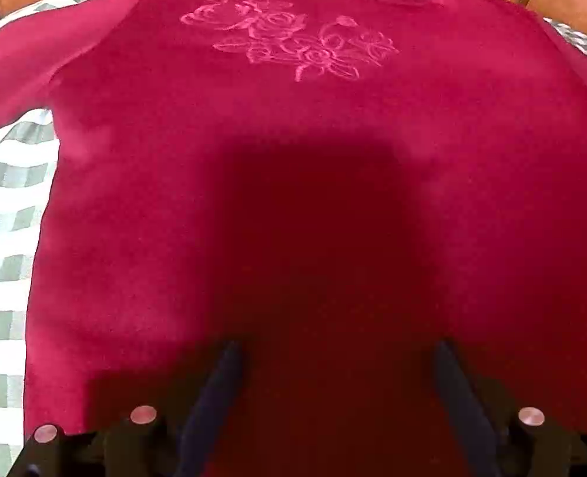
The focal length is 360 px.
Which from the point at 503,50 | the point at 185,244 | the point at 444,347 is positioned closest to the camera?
the point at 444,347

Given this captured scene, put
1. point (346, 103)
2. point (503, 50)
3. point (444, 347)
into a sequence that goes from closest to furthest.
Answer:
point (444, 347)
point (346, 103)
point (503, 50)

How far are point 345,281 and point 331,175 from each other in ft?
0.157

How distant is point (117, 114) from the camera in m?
0.162

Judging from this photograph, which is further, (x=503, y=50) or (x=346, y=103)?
(x=503, y=50)

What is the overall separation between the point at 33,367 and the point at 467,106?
0.250 meters

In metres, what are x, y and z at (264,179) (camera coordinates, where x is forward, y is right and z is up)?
(0.150, -0.012, 0.025)

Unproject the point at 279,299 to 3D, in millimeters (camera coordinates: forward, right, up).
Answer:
(127, -5, -22)

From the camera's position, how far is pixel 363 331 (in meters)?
0.123

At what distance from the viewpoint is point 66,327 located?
0.115 m

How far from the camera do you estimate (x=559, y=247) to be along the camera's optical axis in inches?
5.72

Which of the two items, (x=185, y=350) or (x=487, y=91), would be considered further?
(x=487, y=91)

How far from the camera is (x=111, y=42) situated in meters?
0.191

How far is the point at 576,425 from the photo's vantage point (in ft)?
0.341

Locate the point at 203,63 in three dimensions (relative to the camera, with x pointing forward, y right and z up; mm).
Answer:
(183, -53, 98)

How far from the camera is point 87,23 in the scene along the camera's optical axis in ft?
0.671

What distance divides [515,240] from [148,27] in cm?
25.4

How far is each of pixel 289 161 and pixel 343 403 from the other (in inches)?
3.95

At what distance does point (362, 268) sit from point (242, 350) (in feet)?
0.176

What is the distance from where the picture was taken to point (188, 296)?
0.126m

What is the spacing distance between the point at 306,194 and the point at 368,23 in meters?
0.155

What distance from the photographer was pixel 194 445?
0.233ft

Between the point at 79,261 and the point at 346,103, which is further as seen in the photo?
the point at 346,103
